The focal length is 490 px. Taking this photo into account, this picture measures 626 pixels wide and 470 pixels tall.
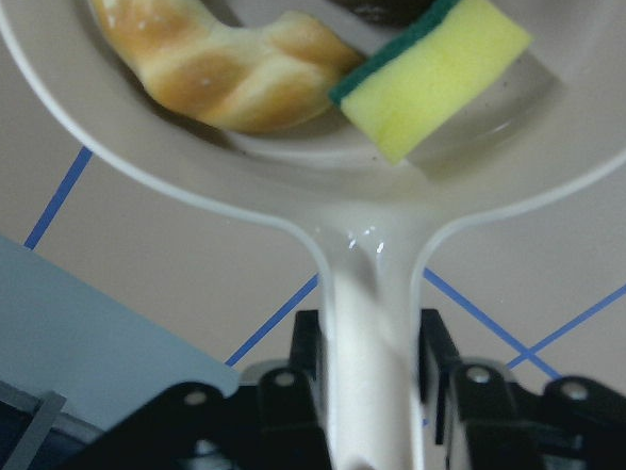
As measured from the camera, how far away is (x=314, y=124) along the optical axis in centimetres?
19.8

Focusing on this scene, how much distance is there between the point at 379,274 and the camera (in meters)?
0.149

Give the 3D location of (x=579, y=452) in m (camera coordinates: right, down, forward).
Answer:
(0.053, 0.044, 0.097)

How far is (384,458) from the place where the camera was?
0.134 m

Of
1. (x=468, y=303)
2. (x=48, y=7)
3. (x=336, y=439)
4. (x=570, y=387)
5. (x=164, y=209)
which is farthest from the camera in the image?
(x=468, y=303)

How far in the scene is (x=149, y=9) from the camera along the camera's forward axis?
17.1 cm

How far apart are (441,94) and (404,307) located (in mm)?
79

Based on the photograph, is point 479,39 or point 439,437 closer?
point 439,437

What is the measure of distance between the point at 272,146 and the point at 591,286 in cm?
37.7

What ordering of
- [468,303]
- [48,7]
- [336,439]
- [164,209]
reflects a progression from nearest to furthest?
[336,439] < [48,7] < [164,209] < [468,303]

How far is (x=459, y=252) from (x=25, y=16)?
1.211ft

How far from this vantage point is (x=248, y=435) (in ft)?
0.335

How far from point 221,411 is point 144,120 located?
0.376ft

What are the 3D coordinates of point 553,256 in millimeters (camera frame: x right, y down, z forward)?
(213, 19, 431)

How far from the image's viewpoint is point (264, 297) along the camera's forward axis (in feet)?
1.534

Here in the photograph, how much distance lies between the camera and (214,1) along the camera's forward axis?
20.5 cm

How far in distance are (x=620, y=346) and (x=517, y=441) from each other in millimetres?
480

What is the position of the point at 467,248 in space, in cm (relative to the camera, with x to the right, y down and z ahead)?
(13.8, 1.2, 43.4)

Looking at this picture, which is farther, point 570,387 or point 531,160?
point 531,160

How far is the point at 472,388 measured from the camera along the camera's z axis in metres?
0.100

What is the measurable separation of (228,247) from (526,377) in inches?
12.89

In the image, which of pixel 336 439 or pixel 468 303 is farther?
pixel 468 303

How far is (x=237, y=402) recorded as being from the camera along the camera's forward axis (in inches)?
4.14
